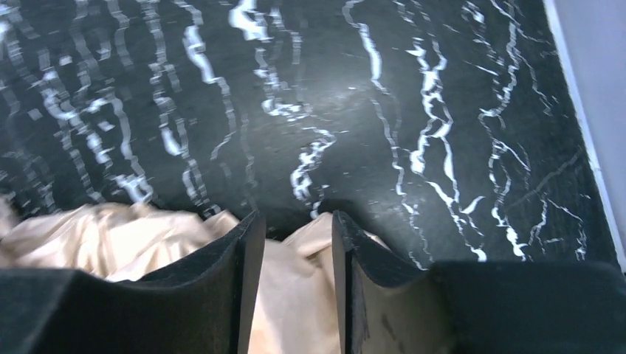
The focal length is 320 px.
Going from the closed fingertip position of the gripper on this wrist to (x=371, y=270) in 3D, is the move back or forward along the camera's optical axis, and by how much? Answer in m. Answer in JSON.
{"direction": "back", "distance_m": 0.071}

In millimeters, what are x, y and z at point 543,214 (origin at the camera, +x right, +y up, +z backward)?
(209, -31, -287)

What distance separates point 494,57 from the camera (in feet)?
0.893

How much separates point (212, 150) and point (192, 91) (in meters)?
0.056

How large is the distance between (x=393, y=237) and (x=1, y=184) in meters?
0.382

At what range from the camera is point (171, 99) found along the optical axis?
291mm

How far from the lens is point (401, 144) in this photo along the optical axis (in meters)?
0.286

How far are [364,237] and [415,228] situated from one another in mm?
204

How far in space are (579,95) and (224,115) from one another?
0.311 m

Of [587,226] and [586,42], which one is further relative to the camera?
[587,226]

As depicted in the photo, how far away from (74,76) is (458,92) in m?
0.348

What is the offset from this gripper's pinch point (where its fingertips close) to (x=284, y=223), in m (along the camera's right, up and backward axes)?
(-0.019, -0.023, -0.151)

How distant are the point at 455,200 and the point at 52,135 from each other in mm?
383

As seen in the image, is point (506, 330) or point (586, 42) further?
point (586, 42)

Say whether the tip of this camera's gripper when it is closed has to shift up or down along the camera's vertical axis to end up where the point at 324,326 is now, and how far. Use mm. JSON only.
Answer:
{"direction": "down", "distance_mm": 87}

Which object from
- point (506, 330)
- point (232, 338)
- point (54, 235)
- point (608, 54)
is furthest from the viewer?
point (54, 235)

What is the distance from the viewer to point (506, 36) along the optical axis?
0.885 ft

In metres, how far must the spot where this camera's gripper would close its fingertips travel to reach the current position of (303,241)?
0.121

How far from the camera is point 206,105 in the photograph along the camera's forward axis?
0.290 metres

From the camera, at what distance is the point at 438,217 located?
293 millimetres

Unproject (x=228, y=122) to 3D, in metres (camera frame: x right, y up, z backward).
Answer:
(-0.077, 0.053, -0.291)

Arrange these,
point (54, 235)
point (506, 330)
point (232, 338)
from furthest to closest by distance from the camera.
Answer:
point (54, 235) > point (232, 338) > point (506, 330)

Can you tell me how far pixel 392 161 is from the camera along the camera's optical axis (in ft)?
0.945

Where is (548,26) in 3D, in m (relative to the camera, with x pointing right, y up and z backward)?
(0.198, 0.130, -0.267)

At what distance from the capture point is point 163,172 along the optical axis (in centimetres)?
30.0

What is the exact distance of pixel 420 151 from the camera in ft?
0.937
